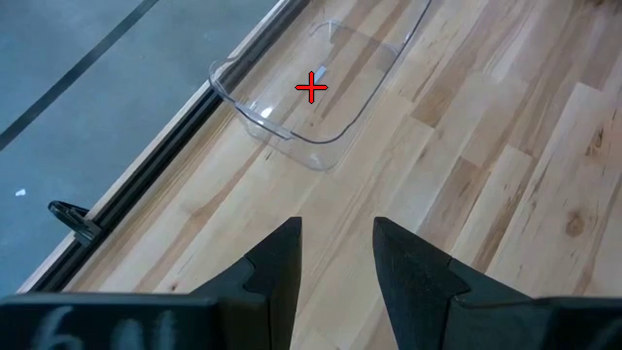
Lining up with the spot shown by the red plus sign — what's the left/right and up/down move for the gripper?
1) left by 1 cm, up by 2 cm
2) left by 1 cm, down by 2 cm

1

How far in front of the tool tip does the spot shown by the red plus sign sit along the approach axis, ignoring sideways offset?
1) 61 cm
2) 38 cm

2

